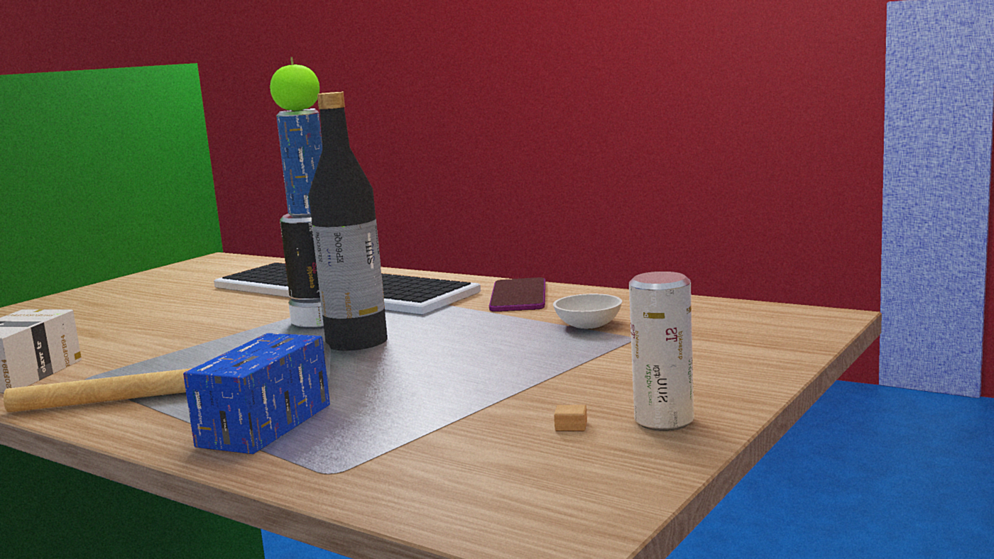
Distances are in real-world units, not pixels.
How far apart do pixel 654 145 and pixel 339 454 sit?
8.664ft

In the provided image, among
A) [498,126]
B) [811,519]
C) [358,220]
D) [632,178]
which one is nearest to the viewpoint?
[358,220]

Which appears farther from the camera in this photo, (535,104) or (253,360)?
(535,104)

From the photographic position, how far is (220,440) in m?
0.874

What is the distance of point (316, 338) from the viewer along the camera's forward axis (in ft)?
3.116

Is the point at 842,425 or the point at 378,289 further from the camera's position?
the point at 842,425

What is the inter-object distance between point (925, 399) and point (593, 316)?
2199 millimetres

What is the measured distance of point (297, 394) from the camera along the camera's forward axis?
36.32 inches

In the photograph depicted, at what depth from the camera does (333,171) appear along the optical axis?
1118 millimetres

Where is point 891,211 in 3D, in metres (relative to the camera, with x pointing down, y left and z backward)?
(-0.207, -1.204, -2.959)

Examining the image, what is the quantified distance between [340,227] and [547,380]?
0.309m

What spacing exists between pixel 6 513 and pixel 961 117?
8.521ft

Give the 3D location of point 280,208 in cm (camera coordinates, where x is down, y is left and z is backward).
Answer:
(-31.7, 97.2, -434.2)

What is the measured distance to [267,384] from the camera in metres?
0.878

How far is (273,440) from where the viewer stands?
88.9 centimetres

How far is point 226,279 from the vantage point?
1.534 meters

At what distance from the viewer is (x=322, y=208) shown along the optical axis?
112.0cm
